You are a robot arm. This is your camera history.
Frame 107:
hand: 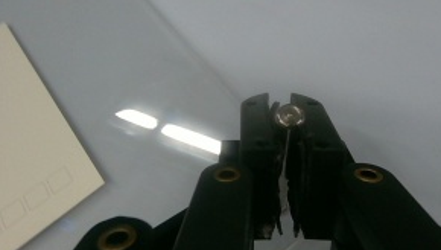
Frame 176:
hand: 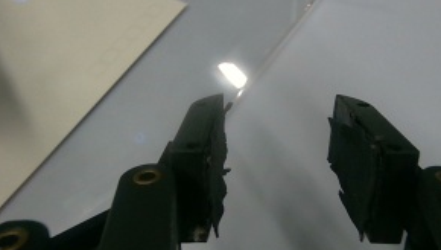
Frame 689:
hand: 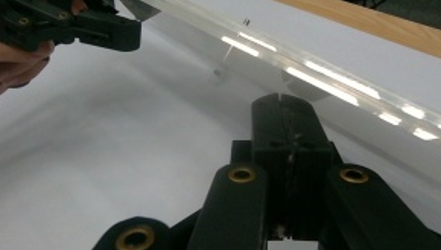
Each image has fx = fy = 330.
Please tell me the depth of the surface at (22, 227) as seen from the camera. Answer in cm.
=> About 29.3 cm
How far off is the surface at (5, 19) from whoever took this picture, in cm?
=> About 21.4 cm
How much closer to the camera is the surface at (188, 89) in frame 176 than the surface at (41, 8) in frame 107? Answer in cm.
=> 3.5 cm
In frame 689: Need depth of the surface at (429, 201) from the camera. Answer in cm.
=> About 24.6 cm
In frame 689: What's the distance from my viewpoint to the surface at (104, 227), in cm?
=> About 27.9 cm
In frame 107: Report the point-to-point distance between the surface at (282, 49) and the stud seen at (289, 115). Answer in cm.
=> About 8.8 cm
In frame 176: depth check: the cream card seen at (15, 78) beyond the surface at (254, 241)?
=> Yes
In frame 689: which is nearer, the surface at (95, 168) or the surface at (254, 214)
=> The surface at (254, 214)
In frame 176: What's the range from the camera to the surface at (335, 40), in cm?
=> About 18.6 cm
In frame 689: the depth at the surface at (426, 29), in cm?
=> About 40.6 cm
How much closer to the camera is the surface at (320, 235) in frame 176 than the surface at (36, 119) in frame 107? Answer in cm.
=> 3.3 cm
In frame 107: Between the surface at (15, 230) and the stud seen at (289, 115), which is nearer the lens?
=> The stud seen at (289, 115)
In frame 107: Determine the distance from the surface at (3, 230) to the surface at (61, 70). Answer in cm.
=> About 8.3 cm
